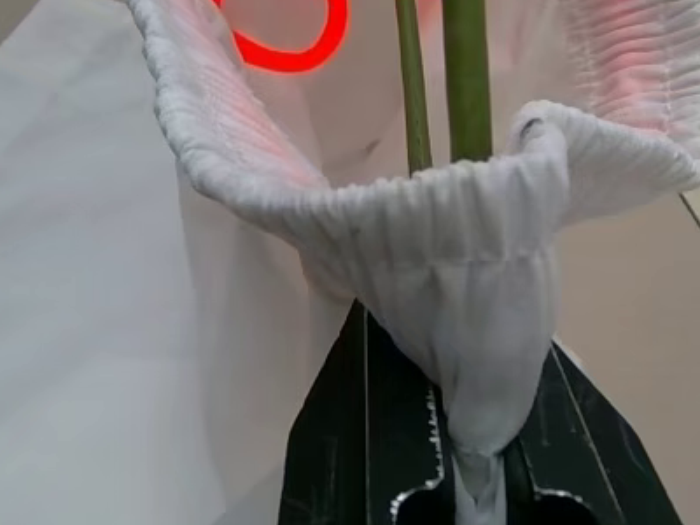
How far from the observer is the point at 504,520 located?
6.1cm

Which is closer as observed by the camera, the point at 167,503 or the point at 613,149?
the point at 613,149

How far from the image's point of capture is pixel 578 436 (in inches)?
2.35

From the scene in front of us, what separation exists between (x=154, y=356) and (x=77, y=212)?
0.195 ft

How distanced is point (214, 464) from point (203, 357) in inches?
1.36

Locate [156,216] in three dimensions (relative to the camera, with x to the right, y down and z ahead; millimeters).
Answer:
(-68, -16, 247)

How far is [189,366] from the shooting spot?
0.737ft

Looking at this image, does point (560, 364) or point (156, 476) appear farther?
point (156, 476)

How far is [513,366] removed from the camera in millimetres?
60

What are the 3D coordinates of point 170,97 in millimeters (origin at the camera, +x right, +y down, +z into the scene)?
(-20, -18, 77)

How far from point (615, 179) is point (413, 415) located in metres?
0.03

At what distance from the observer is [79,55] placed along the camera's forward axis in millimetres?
273

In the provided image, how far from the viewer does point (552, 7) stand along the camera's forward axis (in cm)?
11.1

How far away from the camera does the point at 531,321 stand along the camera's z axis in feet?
0.20

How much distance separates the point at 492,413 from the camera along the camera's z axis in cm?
6.1

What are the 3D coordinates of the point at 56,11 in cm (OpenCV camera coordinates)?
(-11.7, -10.1, 28.0)

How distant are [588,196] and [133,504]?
0.17 meters

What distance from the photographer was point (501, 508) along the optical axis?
0.200 ft

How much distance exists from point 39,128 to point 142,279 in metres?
0.07

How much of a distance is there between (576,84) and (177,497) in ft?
0.53

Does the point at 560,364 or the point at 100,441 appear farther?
the point at 100,441
